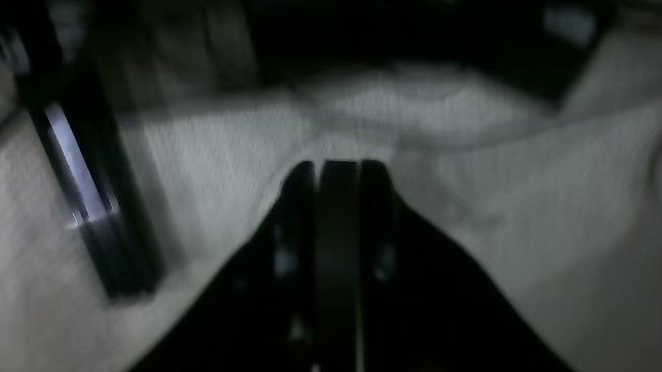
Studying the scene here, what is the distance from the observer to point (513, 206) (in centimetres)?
28.8

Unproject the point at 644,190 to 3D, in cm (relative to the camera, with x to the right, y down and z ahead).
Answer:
(16.7, 0.2, 28.7)

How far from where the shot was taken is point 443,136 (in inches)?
10.74

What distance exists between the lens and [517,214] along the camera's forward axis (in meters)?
0.29

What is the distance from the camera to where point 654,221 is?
0.961 ft

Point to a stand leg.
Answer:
[86, 162]

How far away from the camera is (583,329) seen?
0.32m

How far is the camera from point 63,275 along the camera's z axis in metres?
0.29

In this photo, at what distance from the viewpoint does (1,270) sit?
0.29m

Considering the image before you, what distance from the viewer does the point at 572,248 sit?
0.30 m

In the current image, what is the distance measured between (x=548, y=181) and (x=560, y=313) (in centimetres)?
8.4

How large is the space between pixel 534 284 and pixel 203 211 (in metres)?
0.18

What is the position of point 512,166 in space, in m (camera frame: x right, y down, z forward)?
(0.093, -0.009, 0.280)
